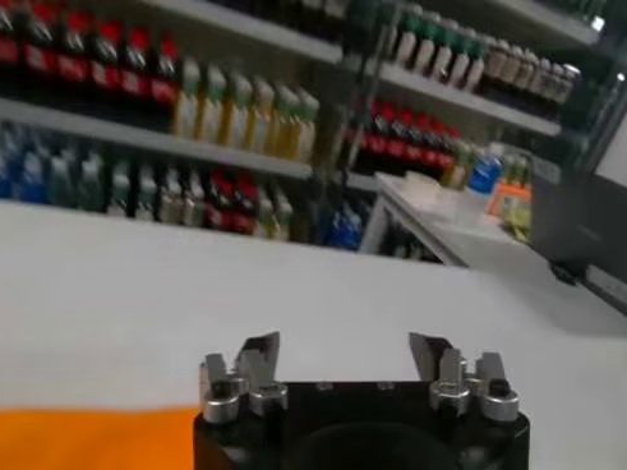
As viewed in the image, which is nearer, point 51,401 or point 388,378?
point 51,401

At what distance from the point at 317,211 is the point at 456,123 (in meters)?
0.84

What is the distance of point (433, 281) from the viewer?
65.3 cm

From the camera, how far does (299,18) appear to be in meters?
1.20

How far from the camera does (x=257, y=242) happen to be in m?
0.59

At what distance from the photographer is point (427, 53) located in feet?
4.41

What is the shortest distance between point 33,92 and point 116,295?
925 millimetres

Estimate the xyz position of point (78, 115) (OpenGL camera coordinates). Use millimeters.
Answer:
(-592, 300, -1069)

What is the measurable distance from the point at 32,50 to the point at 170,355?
1.00 metres

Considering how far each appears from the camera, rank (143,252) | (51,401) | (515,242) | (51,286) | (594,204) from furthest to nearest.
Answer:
(515,242) → (594,204) → (143,252) → (51,286) → (51,401)

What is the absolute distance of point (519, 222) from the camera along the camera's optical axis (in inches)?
43.71

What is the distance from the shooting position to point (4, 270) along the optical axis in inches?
15.33

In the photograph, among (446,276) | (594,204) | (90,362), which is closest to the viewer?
(90,362)

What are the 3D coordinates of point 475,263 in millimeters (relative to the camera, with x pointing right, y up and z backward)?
(323, -57, -832)

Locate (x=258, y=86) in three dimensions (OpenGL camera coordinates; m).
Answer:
(-0.163, 0.440, -1.258)

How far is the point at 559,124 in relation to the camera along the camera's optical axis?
163.0cm

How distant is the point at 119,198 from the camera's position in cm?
120.5

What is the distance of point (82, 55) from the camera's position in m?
1.05

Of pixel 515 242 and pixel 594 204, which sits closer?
pixel 594 204

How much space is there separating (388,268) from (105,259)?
15.43 inches

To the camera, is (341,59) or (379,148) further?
(379,148)

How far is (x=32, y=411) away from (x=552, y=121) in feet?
5.95

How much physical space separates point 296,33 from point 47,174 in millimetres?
780
